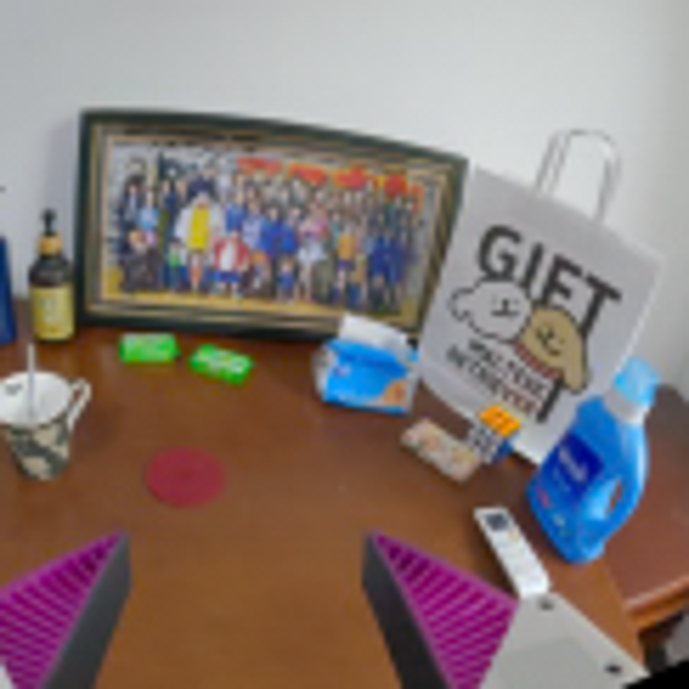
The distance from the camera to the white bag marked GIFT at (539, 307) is 64 centimeters.
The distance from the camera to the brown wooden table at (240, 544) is 47 centimeters.
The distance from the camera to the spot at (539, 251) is 63 centimeters.
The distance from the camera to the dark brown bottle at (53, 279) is 62 centimeters.
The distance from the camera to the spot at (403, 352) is 70 centimeters.
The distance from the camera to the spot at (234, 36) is 65 centimeters.
